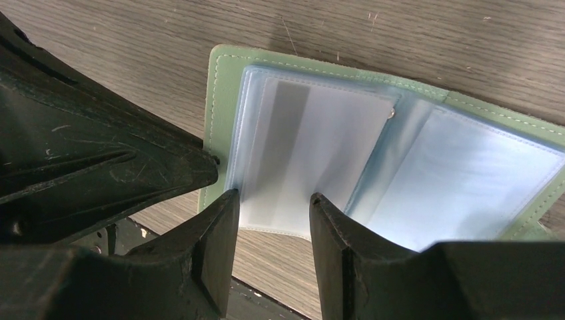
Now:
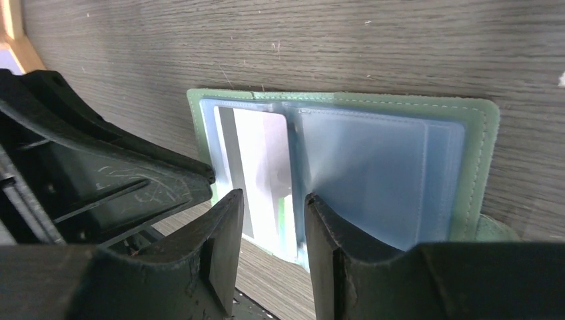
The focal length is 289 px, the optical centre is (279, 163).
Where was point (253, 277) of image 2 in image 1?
[248, 254]
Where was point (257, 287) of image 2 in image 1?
[250, 266]
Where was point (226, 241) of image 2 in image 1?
on the gripper
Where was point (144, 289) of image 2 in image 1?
on the gripper
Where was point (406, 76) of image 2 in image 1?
[505, 75]
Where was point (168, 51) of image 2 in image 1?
out of view
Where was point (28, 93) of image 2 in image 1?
out of view
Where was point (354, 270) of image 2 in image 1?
on the gripper
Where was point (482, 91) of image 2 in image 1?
out of view
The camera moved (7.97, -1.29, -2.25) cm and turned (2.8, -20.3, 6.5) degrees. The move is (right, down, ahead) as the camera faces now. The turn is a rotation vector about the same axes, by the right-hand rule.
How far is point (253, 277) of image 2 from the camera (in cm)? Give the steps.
Same point in image 1: (248, 254)
Lens distortion: small
Corrected for the turn = (248, 254) rotated by (-2.8, 20.3, -6.5) degrees = (364, 270)
Parallax in x = 364 − 253 = 111 px
Pixels from centre = 364 − 279 = 85 px
Depth = (focal length × move right − pixels from centre × move ahead) / parallax = (289 × 7.97 − 85 × (-2.25)) / 111 = (2303.33 − (-191.25)) / 111 = 2494.58 / 111 = 22.5 cm
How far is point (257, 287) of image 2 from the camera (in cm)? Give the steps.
Same point in image 1: (250, 266)
Lens distortion: small
Corrected for the turn = (250, 266) rotated by (-2.8, 20.3, -6.5) degrees = (368, 283)
Parallax in x = 368 − 257 = 111 px
Pixels from centre = 368 − 279 = 89 px
Depth = (focal length × move right − pixels from centre × move ahead) / parallax = (289 × 7.97 − 89 × (-2.25)) / 111 = (2303.33 − (-200.25)) / 111 = 2503.58 / 111 = 22.6 cm
